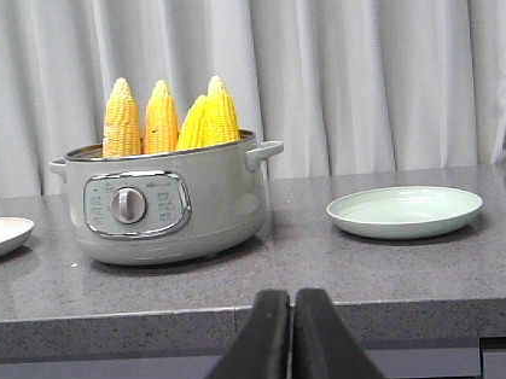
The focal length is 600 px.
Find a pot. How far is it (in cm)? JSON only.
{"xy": [144, 209], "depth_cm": 64.8}
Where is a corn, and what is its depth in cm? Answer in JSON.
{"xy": [161, 139], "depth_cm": 81.6}
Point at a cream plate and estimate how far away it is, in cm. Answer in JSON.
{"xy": [394, 211], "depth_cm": 82.0}
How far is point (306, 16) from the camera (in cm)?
110.6
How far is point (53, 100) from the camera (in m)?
1.189
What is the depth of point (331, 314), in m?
0.103
